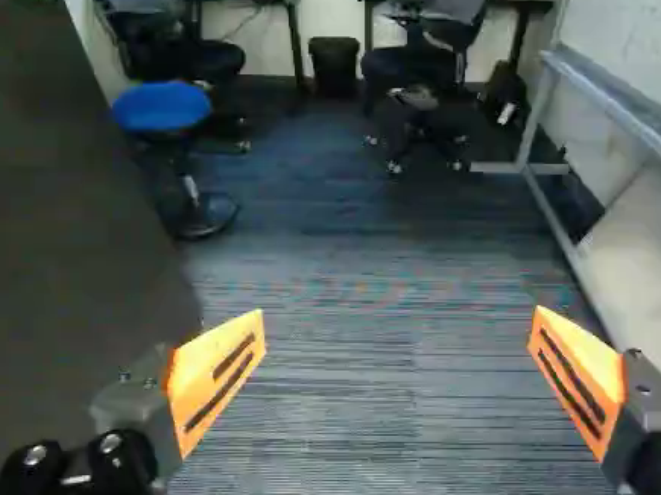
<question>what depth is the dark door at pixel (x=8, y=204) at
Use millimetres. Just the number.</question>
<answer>597</answer>
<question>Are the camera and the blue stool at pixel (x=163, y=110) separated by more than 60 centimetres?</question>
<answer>yes</answer>
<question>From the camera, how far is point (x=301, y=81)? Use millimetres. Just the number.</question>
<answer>3002</answer>
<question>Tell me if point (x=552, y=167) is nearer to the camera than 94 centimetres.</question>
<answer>no</answer>
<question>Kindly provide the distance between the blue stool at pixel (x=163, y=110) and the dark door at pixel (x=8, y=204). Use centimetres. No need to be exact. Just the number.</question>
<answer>88</answer>
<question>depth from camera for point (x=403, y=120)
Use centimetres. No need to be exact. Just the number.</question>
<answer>253</answer>
